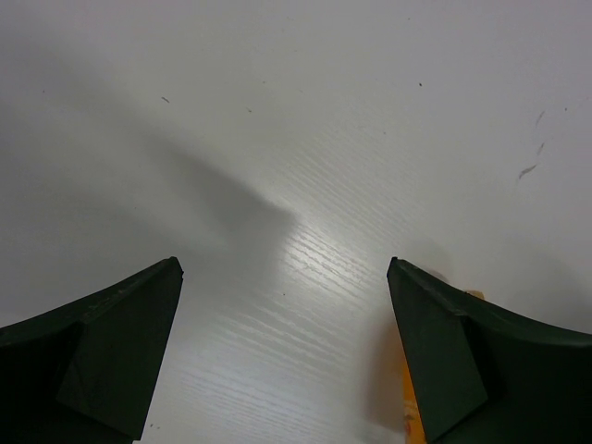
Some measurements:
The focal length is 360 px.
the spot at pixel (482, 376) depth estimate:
7.5 centimeters.
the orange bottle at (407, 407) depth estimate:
21.8 centimeters.
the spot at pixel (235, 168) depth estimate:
19.5 centimeters.
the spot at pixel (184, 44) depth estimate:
18.0 centimeters.
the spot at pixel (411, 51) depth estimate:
22.1 centimeters.
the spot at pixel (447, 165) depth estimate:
23.9 centimeters.
